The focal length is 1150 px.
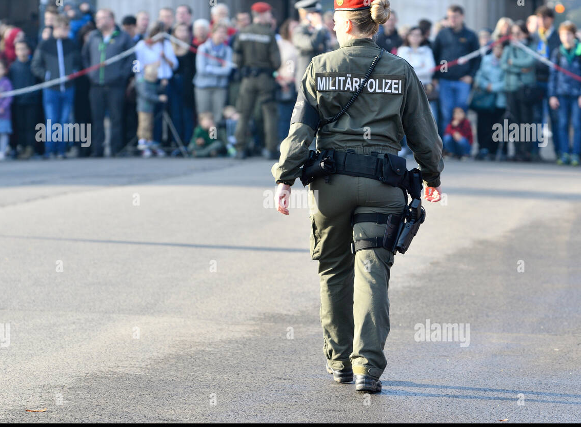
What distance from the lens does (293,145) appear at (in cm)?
539

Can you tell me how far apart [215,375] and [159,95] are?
1348cm

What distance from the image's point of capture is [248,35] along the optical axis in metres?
17.8

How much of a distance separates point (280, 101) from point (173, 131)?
198 centimetres

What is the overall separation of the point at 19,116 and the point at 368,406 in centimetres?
1456

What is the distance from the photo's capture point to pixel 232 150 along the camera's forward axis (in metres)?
18.9

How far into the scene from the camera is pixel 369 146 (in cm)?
550

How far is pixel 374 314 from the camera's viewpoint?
5.45 m

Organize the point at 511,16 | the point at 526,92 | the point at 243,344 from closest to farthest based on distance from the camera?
the point at 243,344 → the point at 526,92 → the point at 511,16

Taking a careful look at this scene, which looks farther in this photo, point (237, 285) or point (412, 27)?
point (412, 27)

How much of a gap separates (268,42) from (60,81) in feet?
11.5

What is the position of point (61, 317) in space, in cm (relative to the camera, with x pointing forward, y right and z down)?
(714, -142, 65)

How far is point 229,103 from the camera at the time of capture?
19.1 metres

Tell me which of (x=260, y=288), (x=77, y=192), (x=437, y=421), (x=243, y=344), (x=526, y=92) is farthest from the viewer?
(x=526, y=92)

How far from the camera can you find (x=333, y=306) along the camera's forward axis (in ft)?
18.7

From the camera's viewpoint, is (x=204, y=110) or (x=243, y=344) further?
(x=204, y=110)

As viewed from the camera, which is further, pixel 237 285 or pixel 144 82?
pixel 144 82

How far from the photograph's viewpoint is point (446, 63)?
60.6 ft

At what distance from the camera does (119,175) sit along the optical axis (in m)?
15.7

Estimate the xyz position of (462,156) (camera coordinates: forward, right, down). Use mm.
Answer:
(18712, 2800, -925)

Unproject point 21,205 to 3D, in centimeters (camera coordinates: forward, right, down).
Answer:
(1238, -289, -8)

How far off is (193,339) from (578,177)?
10.7 metres

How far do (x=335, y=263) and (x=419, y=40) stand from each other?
13142 millimetres
